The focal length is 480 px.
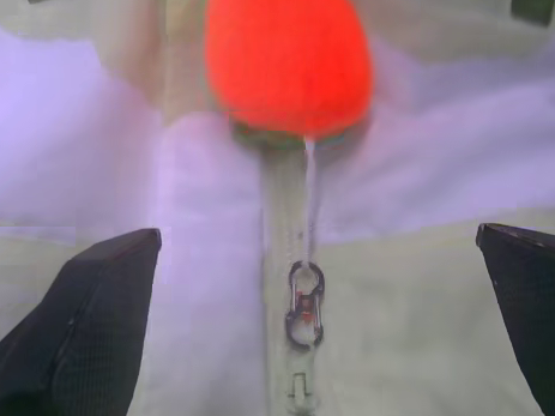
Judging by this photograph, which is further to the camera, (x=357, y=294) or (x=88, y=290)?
(x=357, y=294)

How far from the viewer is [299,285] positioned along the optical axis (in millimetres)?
170

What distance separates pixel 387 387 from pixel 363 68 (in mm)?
121

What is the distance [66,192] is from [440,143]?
151 mm

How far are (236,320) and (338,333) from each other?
0.035 m

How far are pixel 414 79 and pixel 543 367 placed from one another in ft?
0.536

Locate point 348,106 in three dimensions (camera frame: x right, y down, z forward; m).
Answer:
(0.028, -0.040, 0.188)

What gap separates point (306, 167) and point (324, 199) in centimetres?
1.5

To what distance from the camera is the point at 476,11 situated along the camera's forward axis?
0.784 ft

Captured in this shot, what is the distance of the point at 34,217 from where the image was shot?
0.522 ft

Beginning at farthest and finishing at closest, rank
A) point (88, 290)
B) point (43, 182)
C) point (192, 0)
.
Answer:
point (192, 0) > point (43, 182) > point (88, 290)

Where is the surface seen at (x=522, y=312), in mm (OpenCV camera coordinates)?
(45, 19, 87)

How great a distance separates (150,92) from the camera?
0.660 ft

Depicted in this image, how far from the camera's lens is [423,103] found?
213 millimetres

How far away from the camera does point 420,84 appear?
0.217 meters

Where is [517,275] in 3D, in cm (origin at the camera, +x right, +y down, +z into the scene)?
(4.5, 1.3, 8.9)

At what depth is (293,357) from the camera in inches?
6.19

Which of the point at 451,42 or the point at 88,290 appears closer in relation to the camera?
the point at 88,290

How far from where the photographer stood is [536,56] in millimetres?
228

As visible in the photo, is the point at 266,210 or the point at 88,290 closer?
the point at 88,290

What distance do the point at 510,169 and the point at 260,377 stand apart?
5.30 inches

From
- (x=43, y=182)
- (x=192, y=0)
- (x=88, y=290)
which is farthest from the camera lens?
(x=192, y=0)

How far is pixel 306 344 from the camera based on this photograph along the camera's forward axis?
0.524 ft
